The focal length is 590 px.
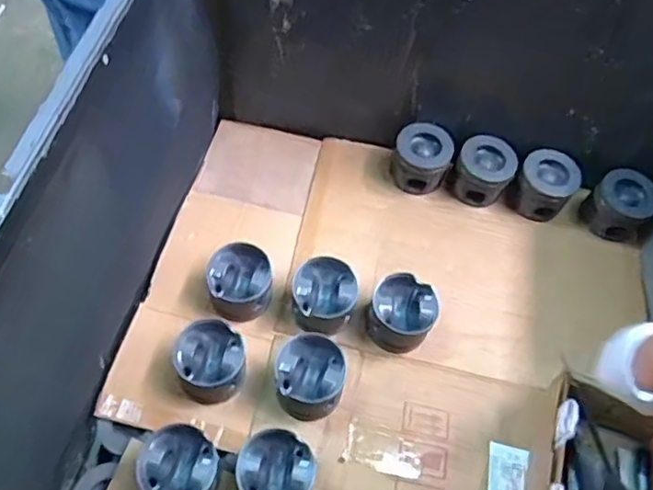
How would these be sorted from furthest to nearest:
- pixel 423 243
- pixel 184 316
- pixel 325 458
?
pixel 423 243
pixel 184 316
pixel 325 458

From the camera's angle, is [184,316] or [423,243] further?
[423,243]

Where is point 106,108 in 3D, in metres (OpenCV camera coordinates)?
(-0.317, -0.196, 0.840)

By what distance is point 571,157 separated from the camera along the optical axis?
3.021ft

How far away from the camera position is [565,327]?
862mm

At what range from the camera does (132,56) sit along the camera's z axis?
808 millimetres

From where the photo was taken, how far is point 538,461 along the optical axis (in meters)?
0.768

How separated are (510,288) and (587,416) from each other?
20.8 cm

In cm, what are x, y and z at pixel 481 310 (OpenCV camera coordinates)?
(22.4, 9.4, 87.1)

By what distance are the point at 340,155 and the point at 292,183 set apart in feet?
0.328

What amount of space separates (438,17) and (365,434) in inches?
21.71

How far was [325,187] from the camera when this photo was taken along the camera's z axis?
3.123 ft

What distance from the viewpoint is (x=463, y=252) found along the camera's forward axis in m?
0.916

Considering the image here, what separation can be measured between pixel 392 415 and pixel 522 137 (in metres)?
0.462

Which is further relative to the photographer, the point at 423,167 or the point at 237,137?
the point at 237,137

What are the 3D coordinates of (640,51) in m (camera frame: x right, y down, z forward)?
(0.404, -0.249, 0.772)

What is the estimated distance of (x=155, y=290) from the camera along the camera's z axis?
839 millimetres

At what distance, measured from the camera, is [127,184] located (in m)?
0.905

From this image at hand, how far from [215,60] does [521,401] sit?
63.8cm

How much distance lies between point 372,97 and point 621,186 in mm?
404

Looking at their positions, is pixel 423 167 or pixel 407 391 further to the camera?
pixel 423 167

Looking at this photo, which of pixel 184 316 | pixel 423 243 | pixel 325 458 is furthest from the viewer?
pixel 423 243

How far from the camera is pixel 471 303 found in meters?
0.875
